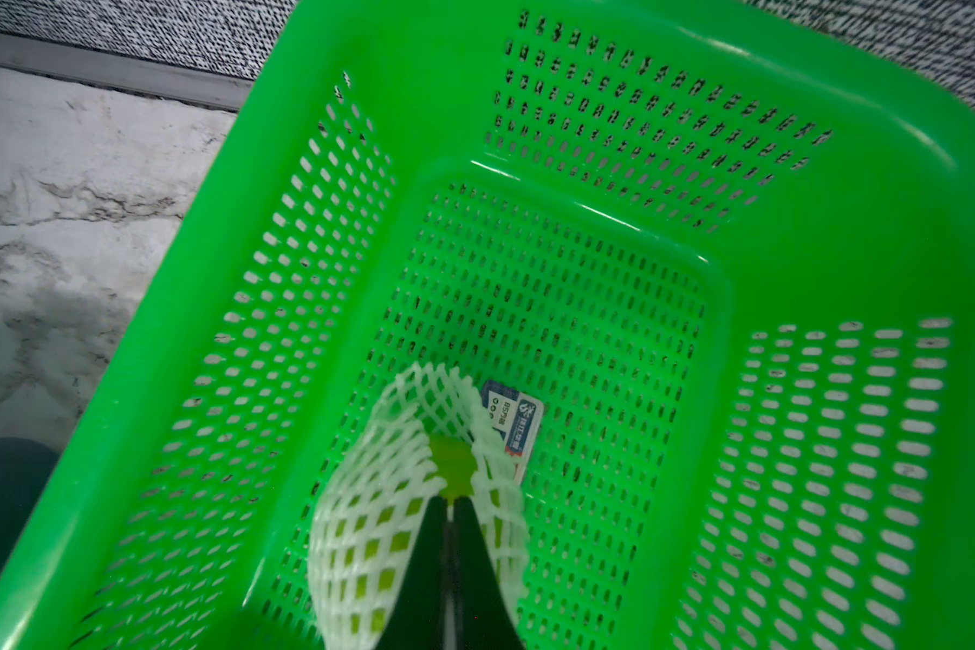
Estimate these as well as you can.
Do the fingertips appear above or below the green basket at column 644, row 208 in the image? below
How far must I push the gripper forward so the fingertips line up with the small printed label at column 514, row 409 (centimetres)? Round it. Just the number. 9
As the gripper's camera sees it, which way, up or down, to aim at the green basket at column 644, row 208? up
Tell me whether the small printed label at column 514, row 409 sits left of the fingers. no
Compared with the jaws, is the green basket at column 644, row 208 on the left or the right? right
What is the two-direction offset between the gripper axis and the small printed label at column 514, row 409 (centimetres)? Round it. right: 3, down: 4
